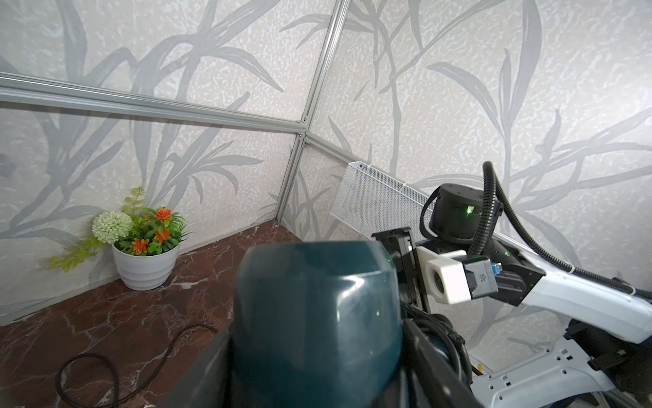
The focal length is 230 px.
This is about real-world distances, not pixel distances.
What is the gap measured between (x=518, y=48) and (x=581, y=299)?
555mm

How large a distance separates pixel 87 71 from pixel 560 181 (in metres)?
1.002

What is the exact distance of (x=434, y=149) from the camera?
69.2 centimetres

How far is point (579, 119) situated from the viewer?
531mm

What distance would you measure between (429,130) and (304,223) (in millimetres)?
577

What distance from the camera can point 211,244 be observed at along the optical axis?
73.2 cm

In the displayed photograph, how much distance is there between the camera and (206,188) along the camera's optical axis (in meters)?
0.670

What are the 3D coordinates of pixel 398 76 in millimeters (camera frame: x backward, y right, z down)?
(-708, 228, -366)

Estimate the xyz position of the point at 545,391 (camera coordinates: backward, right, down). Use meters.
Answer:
(-0.387, 0.376, 0.300)

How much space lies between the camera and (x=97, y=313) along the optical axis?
46.4 cm

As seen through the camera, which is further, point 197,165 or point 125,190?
point 197,165

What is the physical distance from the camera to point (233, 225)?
834 millimetres

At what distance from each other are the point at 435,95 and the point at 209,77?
60.8 centimetres

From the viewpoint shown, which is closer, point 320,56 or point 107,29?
point 107,29

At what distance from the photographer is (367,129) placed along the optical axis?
2.573 ft

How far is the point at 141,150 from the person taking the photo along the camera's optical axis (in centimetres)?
48.9

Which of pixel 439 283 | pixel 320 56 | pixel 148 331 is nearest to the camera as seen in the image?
pixel 439 283

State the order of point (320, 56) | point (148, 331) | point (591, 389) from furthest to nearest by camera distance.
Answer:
point (320, 56)
point (148, 331)
point (591, 389)

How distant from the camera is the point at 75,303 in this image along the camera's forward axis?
1.526ft

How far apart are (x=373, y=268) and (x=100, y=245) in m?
0.626

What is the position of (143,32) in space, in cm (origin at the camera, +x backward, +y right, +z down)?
(-40.3, -32.1, -28.1)

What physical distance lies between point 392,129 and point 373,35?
28.1 centimetres
